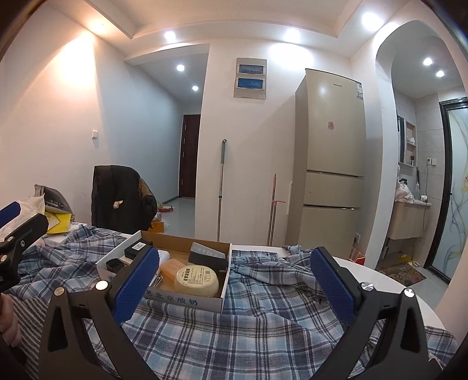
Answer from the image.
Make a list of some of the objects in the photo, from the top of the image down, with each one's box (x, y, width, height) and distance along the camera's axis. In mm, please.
1. beige refrigerator: [286, 69, 80, 190]; 1199 mm
2. brown wooden door: [179, 115, 22, 83]; 4263 mm
3. black jacket: [91, 165, 67, 69]; 1310 mm
4. cardboard box: [148, 220, 16, 13]; 2210 mm
5. cardboard box: [96, 231, 136, 82]; 407 mm
6. orange soap bar: [160, 259, 26, 24]; 314 mm

